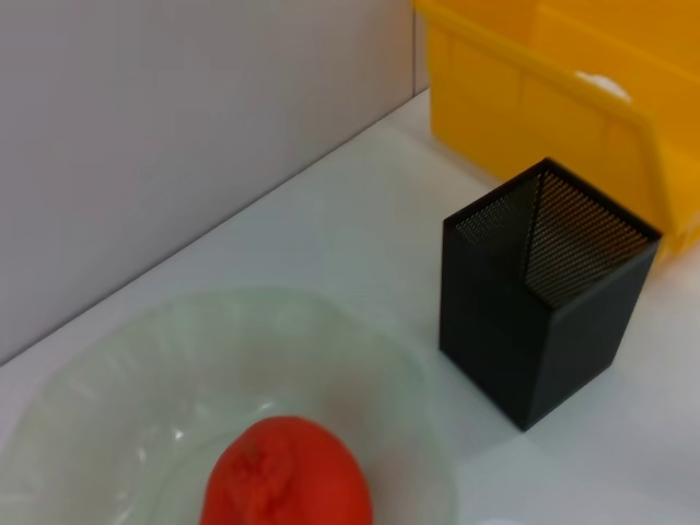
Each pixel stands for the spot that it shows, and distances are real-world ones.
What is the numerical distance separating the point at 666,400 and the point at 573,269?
8.9 centimetres

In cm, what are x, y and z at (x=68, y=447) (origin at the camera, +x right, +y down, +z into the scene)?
(-14.0, 9.4, 34.5)

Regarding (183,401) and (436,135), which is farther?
(436,135)

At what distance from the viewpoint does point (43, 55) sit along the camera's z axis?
1.089 ft

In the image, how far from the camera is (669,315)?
40.3 centimetres

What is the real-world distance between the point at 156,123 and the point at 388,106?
0.214 meters

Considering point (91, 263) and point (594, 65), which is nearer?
point (91, 263)

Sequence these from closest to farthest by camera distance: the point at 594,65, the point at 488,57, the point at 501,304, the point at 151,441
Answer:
the point at 501,304 → the point at 151,441 → the point at 488,57 → the point at 594,65

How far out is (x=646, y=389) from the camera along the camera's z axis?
0.374 metres

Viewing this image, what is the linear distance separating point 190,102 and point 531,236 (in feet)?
0.714

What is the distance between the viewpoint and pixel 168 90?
0.393 metres

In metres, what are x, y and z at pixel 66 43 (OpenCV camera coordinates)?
(-0.138, -0.111, 0.337)

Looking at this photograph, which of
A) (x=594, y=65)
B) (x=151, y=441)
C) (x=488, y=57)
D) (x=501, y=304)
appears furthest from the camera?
(x=594, y=65)

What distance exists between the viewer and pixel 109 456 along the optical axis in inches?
14.05

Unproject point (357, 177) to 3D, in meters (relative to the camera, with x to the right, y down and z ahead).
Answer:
(0.012, -0.067, 0.504)

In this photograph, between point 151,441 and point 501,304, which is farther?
point 151,441

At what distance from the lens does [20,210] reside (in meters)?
0.368

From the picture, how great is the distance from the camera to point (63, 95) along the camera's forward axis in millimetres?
350

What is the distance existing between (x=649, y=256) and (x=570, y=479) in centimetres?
12.3

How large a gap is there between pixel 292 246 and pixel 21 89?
0.196 metres

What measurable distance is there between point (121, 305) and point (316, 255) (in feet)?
0.437

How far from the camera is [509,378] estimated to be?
343 mm

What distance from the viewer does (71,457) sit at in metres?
0.344
